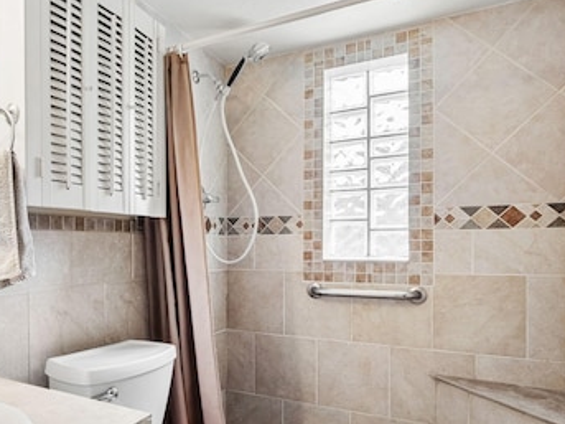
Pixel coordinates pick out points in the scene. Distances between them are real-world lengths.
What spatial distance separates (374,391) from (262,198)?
1065mm

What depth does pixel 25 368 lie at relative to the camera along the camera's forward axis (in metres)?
1.26

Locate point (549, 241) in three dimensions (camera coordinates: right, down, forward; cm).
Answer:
(101, 13, 204)

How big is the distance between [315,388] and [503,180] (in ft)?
4.00

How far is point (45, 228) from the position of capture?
1382mm

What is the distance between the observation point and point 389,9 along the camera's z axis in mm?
2081

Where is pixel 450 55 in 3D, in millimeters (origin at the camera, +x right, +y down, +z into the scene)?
(677, -653, 2201)

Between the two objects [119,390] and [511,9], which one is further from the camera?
[511,9]

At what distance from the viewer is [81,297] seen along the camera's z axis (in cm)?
151

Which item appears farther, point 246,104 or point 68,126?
point 246,104

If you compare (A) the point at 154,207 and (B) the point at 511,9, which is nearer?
(A) the point at 154,207

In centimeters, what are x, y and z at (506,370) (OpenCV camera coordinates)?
(88, 65, 203)

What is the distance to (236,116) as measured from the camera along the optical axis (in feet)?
8.14

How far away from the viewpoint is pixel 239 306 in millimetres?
2409

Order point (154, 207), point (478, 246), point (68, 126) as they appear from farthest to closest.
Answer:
point (478, 246) → point (154, 207) → point (68, 126)

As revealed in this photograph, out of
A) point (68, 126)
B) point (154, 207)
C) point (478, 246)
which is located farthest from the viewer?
point (478, 246)

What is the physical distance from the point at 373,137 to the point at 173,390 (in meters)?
1.46

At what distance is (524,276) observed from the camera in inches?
80.6

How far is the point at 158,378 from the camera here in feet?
4.84

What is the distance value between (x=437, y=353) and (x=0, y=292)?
1.77 metres

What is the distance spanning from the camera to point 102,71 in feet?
4.62

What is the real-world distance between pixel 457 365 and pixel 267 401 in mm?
887

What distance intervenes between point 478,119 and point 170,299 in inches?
58.0
